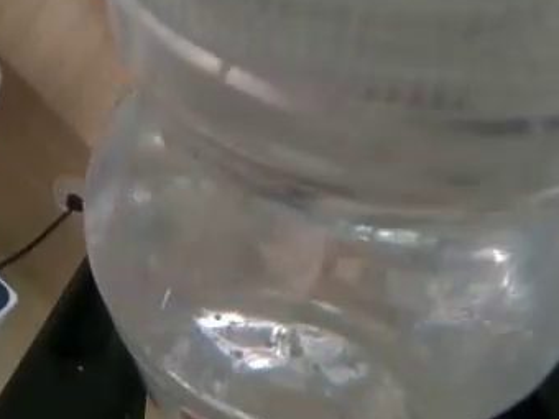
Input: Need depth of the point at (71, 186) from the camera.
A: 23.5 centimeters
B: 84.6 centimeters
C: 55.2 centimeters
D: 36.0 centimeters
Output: C
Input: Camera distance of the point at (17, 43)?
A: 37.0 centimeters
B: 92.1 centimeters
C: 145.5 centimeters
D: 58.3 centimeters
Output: D
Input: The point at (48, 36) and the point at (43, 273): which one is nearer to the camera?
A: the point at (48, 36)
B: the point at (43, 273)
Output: B
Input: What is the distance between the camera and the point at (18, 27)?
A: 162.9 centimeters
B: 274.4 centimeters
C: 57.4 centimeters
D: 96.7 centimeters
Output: C
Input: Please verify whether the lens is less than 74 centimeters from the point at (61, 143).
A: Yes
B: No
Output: A
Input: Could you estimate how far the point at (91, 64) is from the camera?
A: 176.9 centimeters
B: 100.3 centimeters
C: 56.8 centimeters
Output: C
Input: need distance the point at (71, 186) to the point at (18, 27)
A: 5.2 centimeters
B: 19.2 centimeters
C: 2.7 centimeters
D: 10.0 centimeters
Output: B
